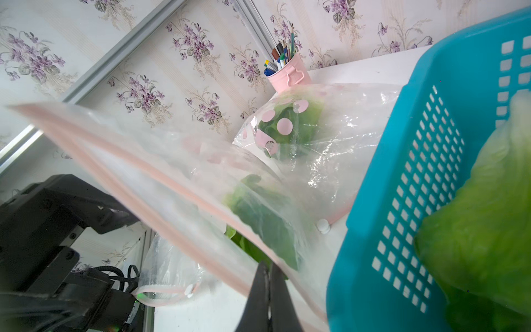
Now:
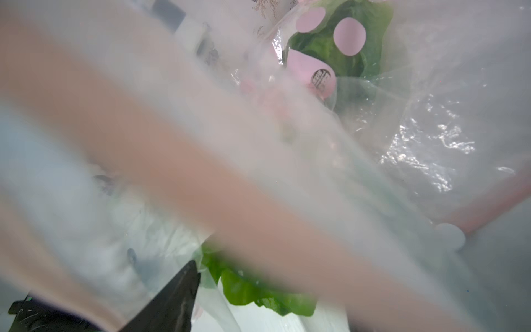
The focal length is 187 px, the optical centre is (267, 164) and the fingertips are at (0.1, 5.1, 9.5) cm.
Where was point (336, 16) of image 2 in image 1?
[283, 113]
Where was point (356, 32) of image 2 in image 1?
[288, 124]
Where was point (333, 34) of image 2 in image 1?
[277, 125]
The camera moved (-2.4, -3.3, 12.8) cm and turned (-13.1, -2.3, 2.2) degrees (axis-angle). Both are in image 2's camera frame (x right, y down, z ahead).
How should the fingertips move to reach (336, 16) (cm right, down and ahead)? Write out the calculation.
Same point in image 1: (283, 113)
Lens distortion: small
Corrected for the turn = (283, 113) rotated by (13.1, 2.3, -2.2) degrees = (289, 62)
Shift in x = 289 - 336 = -47 px
Pixels from centre = 289 - 267 = 22 px
Depth = (focal length × move right - pixels from centre × move ahead) / shift = (187 × (-2.4) - 22 × 12.8) / (-47) = (-448.8 - 281.6) / (-47) = -730.4 / (-47) = 15.5 cm
Right of the camera ≈ 5.8 cm
Down from the camera ≈ -11.5 cm
From the fingertips = (right, down, depth) - fingertips = (5.8, -11.5, 15.5) - (0.1, 5.1, 9.5) = (5.7, -16.6, 6.0) cm
Between the fingers? no
